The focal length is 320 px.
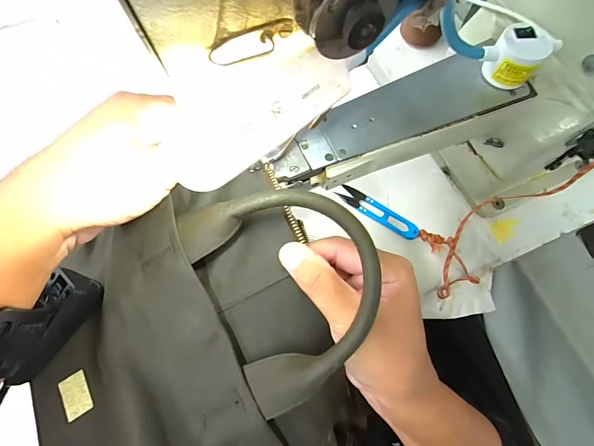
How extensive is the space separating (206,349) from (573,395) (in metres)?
0.688

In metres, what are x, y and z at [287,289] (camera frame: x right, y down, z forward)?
(-0.006, 0.044, 0.213)

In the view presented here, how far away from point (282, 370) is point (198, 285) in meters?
0.075

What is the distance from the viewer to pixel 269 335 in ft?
0.700

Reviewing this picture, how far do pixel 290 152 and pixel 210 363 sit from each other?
0.155 metres

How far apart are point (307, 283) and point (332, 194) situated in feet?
0.660

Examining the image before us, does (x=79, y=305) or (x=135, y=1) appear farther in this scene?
(x=79, y=305)

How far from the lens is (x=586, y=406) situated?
0.548 metres

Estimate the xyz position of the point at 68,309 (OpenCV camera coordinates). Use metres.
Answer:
(-0.149, 0.056, 0.209)

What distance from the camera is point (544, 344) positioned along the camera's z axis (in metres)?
0.585

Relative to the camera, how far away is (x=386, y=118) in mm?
250

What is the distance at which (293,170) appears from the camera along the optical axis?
235 millimetres

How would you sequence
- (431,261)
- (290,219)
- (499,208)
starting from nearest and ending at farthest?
(290,219) < (431,261) < (499,208)

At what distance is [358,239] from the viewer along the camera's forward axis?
7.09 inches

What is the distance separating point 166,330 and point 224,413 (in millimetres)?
65

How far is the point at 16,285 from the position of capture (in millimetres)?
156

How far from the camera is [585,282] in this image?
1.835 feet

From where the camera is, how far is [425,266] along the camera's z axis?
1.132 ft

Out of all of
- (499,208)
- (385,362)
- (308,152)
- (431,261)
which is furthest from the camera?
(499,208)

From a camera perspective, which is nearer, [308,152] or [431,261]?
[308,152]

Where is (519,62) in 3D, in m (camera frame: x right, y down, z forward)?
(0.162, -0.116, 0.234)

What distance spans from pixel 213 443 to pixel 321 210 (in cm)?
16.3

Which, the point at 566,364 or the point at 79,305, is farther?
the point at 566,364
